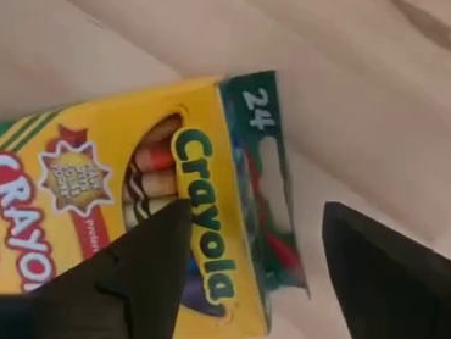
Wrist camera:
Lateral shift needed to align the end effector with the crayon box at [102, 214]?
Answer:
Approximately 4.5 centimetres left.
depth from camera for the crayon box at [102, 214]
Answer:
I'd say 11.1 centimetres.
